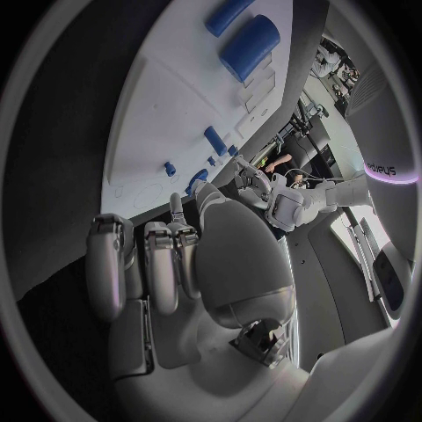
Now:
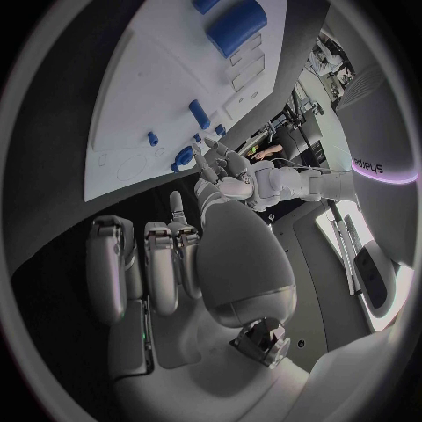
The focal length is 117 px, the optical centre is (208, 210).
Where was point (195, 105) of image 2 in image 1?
[211, 132]
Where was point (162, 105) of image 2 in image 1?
[178, 134]
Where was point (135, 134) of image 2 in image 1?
[152, 166]
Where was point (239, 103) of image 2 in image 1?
[250, 122]
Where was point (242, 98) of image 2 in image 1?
[253, 117]
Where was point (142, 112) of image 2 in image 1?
[159, 144]
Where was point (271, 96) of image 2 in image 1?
[279, 109]
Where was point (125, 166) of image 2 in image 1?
[141, 195]
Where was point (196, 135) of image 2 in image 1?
[210, 159]
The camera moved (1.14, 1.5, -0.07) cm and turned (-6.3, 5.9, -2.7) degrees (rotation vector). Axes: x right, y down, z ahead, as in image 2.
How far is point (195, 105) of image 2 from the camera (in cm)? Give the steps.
In image 1: (211, 132)
Lens distortion: too large to triangulate
Depth ≈ 14.4 cm
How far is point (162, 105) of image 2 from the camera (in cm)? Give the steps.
In image 1: (178, 134)
Lens distortion: too large to triangulate
Depth ≈ 11.4 cm
